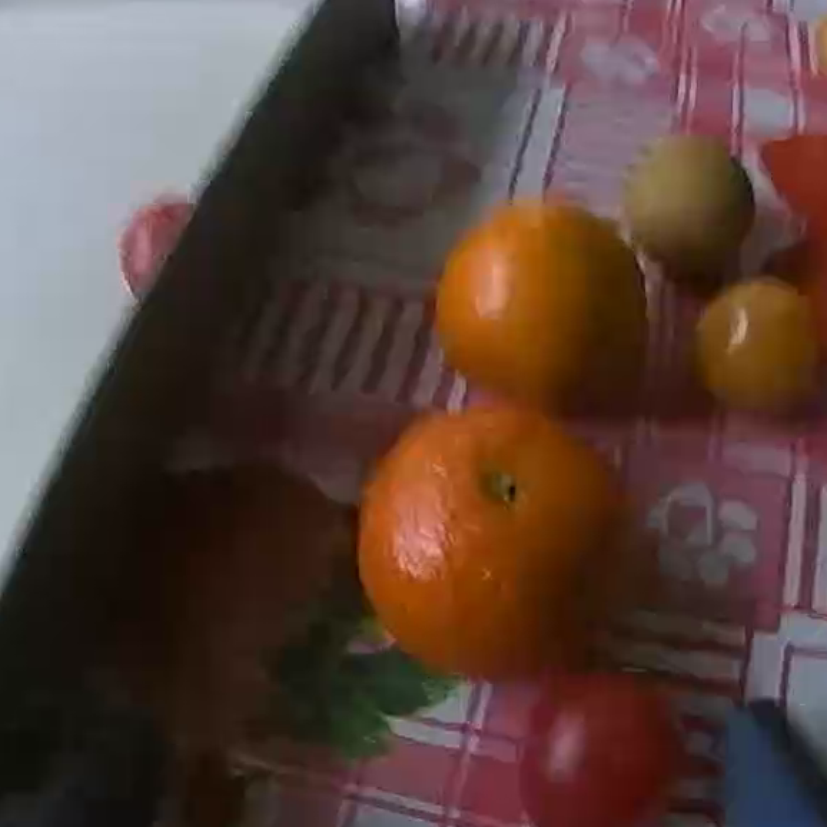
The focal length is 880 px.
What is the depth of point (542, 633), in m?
0.11
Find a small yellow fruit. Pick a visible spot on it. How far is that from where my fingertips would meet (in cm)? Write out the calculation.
Where the fingertips would meet: at (435, 702), depth ≈ 13.1 cm
Small yellow fruit: at (754, 342), depth ≈ 14.0 cm
Ahead = object depth - fingertip depth = 14.0 - 13.1 = 0.9 cm
Right of the fingertips ≈ 5.3 cm
Down from the fingertips ≈ -5.6 cm
Total distance = √(ahead² + right² + down²) = √(0.9² + 5.3² + (-5.6)²) = 7.8 cm
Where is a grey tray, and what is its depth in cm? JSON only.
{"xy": [215, 296], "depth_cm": 15.7}
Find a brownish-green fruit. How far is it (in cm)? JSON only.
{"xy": [690, 203], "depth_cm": 15.1}
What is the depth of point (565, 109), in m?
0.19
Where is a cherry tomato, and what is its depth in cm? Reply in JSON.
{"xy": [594, 754], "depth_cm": 11.0}
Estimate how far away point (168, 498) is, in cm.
15.3
